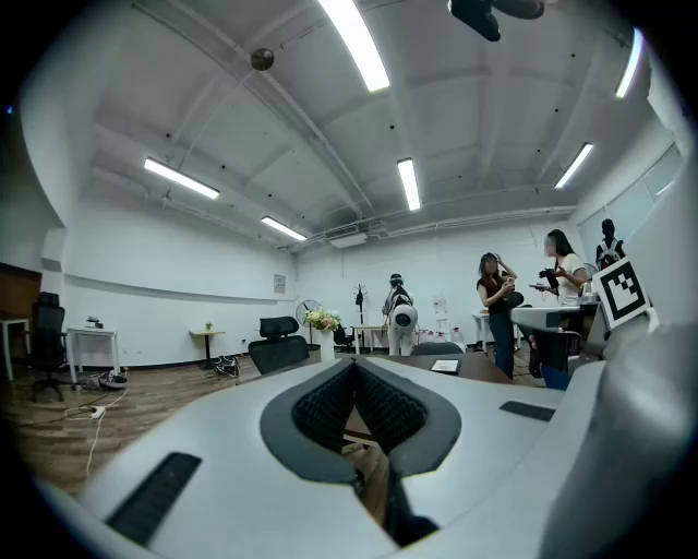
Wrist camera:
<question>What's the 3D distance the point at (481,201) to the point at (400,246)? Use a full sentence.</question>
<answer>Going straight from the point at (481,201) to the point at (400,246) covers 229 centimetres.</answer>
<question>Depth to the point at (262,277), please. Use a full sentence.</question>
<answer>As far as I can tell, the point at (262,277) is 401 centimetres from the camera.</answer>
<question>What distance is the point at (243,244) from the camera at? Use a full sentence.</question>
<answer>The distance between the lens and the point at (243,244) is 355 centimetres.</answer>
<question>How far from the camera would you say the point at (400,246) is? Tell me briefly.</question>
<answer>The point at (400,246) is at a depth of 384 centimetres.</answer>
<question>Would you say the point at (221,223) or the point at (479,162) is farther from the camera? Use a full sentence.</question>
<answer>From the camera's viewpoint, the farther of the point at (221,223) and the point at (479,162) is the point at (221,223).</answer>
